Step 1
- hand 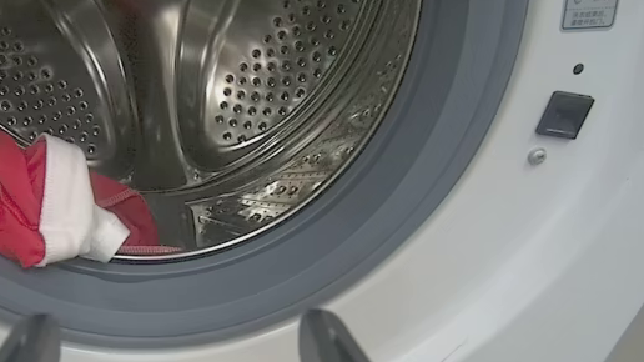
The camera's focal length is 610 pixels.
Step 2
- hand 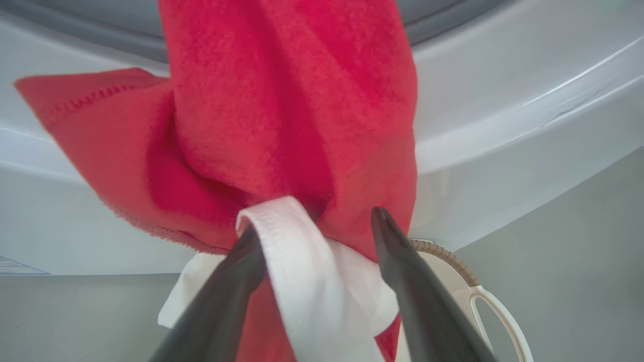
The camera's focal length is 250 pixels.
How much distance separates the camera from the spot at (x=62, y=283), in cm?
29.8
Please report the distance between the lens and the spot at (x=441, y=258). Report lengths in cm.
25.9
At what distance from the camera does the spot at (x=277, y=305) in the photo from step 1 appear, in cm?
34.1
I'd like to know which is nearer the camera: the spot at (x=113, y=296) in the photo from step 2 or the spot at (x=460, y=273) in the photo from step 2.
spot at (x=460, y=273) in the photo from step 2
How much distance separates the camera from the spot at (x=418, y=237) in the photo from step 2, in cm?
27.3
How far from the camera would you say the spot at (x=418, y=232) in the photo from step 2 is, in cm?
26.1
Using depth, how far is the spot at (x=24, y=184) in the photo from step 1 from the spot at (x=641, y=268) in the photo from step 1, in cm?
35.0
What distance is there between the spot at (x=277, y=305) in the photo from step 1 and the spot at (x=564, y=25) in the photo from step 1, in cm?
19.3
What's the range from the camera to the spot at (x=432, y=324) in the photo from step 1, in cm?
37.2
